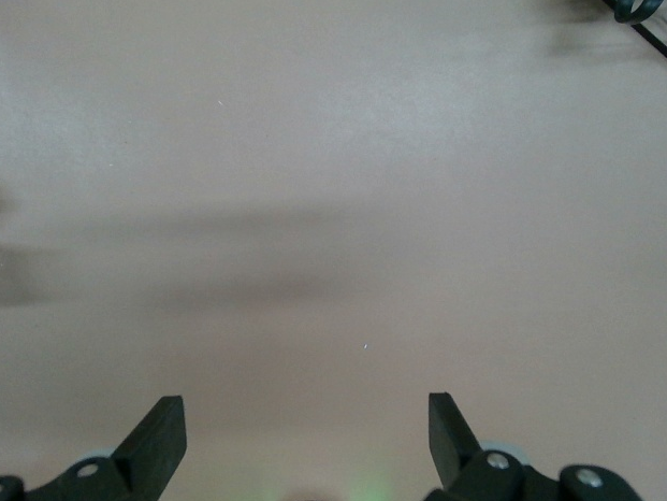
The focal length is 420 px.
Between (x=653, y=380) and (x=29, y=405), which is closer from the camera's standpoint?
(x=653, y=380)

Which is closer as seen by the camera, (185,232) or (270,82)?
(270,82)

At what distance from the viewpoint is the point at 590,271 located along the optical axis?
577 mm

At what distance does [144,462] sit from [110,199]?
0.54 metres

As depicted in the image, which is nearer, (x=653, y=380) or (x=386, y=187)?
(x=386, y=187)

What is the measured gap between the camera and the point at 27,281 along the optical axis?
2.004 ft

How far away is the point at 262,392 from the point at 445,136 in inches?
18.06

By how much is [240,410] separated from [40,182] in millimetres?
439

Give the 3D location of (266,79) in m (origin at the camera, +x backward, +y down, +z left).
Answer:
(-0.536, -0.222, 0.086)

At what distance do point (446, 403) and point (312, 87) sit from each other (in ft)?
1.58

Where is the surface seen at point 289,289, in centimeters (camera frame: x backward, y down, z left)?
(-59.9, 5.6, 6.3)

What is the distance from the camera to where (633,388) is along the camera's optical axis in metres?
0.61

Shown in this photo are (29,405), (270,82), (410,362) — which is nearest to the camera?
(270,82)

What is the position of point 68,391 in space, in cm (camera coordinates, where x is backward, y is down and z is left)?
(-65.1, 22.2, 41.7)

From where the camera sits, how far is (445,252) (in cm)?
57.9

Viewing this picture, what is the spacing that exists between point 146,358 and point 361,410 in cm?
33.8

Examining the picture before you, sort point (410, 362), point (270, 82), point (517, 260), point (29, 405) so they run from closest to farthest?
point (270, 82) < point (517, 260) < point (410, 362) < point (29, 405)

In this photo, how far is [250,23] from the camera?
1.709ft

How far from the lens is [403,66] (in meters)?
0.53

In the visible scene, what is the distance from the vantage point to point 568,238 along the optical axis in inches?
22.35

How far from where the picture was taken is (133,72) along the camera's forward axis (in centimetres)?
53.9

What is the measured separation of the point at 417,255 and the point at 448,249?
0.143 feet

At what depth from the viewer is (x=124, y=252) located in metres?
0.60
